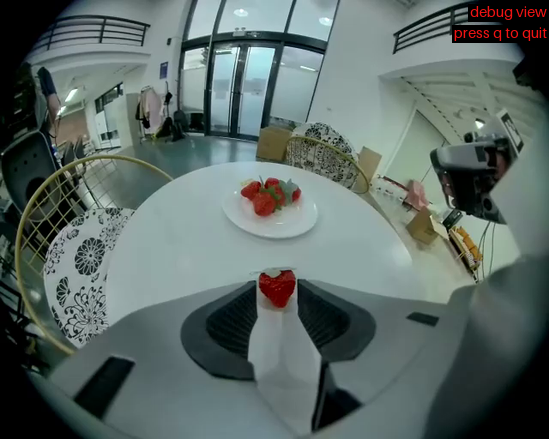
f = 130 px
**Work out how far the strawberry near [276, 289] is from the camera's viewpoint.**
96 mm

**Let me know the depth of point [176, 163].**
1827 mm

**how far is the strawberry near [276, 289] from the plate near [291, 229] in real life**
89 mm

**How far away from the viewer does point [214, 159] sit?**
2102 mm

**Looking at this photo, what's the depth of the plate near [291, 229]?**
171 mm

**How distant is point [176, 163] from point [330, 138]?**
2468 mm

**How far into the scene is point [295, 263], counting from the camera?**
142 mm

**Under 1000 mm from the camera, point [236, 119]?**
no

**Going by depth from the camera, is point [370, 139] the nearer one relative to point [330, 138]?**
no

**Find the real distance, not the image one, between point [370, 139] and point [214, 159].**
3457 mm

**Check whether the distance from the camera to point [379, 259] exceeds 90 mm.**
yes

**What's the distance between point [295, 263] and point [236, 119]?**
3714 mm

